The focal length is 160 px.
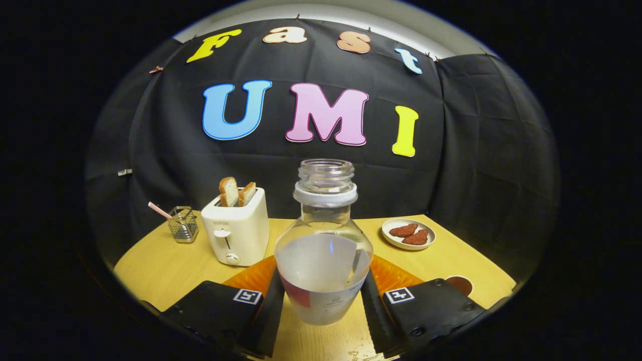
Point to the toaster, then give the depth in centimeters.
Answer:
(236, 232), 27.3 centimeters

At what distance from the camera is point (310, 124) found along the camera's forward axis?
614 millimetres

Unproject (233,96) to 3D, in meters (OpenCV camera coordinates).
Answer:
(-0.382, -0.439, 0.508)

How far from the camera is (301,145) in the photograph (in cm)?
62.8

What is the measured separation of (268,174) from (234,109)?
0.35 m

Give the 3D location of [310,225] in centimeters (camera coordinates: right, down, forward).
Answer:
(-0.8, 2.5, 9.1)

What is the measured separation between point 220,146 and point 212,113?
0.18 m

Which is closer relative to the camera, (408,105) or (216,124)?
(216,124)

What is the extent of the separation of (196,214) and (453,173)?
55.71 inches

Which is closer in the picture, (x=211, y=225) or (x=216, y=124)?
(x=211, y=225)

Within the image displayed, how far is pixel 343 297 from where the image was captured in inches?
3.24

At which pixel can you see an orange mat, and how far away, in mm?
(388,276), 91 mm

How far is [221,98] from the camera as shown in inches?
19.47

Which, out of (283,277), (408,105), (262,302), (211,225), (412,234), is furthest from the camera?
(408,105)

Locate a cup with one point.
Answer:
(460, 285)

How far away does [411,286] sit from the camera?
0.07 m

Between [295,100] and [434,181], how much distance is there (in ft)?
3.10

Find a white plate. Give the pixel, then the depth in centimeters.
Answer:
(396,242), 42.0 centimeters

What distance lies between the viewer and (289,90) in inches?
21.96

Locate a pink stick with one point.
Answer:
(160,210)

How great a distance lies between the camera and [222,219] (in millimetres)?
262

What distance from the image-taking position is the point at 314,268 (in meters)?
0.08

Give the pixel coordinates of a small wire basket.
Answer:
[183,224]
